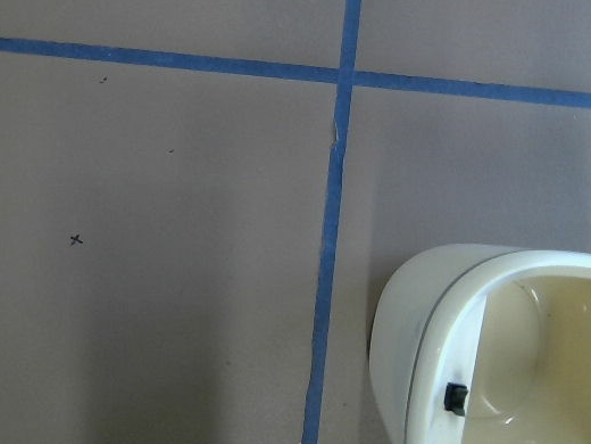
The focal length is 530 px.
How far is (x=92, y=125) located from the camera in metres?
0.342

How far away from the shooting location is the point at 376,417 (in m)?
0.356

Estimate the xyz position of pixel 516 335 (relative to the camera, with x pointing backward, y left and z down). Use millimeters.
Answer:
(-350, -143, 73)

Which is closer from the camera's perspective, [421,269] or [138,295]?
[421,269]

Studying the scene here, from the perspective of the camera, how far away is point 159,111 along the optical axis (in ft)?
1.128

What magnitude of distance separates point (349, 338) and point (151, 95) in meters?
0.208

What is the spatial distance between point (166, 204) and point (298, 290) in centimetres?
10.5

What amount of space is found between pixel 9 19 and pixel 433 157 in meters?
0.297

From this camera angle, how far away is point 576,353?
33.0 centimetres

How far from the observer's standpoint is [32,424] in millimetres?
346

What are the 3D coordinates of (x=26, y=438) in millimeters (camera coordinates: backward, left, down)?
(-346, 178, 143)

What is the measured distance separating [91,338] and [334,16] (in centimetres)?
26.8

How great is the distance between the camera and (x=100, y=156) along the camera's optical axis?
343 mm

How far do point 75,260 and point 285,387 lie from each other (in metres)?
0.163

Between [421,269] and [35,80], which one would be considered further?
[35,80]

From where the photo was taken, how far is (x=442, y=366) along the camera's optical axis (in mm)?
219

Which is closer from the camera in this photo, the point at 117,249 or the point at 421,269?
the point at 421,269

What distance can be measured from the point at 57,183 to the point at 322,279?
0.187 meters

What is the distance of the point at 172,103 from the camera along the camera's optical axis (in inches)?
13.55

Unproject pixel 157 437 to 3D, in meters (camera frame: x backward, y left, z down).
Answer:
(-0.350, 0.091, 0.142)

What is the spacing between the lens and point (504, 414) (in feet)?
1.143
